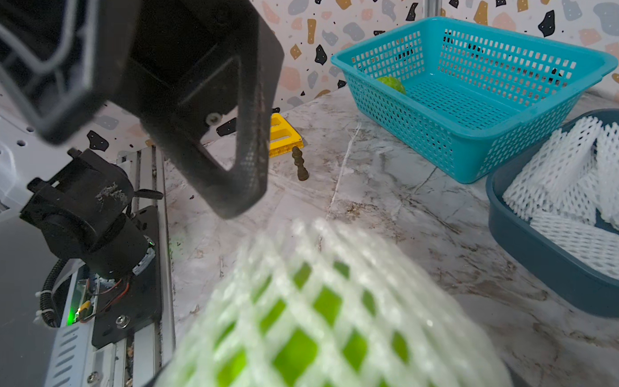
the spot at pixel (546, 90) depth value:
42.2 cm.
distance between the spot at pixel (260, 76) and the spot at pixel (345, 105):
52.8 cm.
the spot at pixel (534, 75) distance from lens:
43.1 cm.
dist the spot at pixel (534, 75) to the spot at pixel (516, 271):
31.3 cm.
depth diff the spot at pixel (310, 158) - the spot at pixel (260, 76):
40.4 cm.
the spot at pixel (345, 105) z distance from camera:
61.4 cm.
